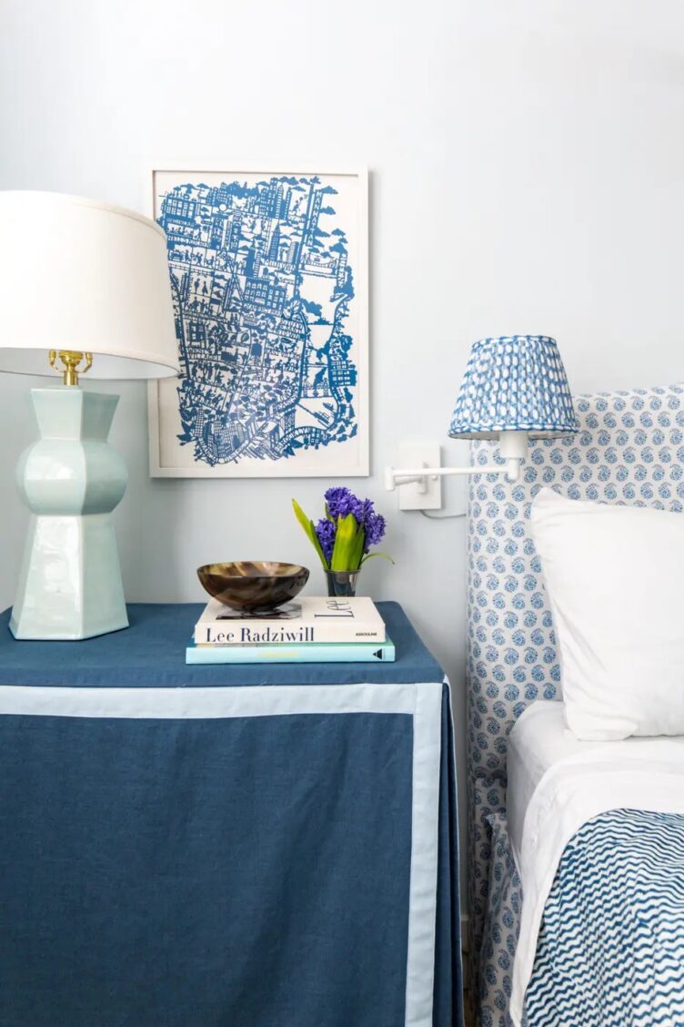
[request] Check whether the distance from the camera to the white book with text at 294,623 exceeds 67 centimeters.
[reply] Yes.
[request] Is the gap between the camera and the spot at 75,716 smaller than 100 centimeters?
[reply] No.
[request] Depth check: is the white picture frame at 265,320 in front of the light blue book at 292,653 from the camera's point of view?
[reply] No.
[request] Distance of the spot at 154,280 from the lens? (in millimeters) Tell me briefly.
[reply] Measured from the camera, the spot at 154,280 is 1424 millimeters away.
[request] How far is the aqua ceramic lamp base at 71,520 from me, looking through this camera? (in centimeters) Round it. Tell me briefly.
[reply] From the lens, the aqua ceramic lamp base at 71,520 is about 145 centimeters away.
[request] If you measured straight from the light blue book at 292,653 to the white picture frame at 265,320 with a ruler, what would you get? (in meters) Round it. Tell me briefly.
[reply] Straight-line distance, the light blue book at 292,653 to the white picture frame at 265,320: 0.66 meters.
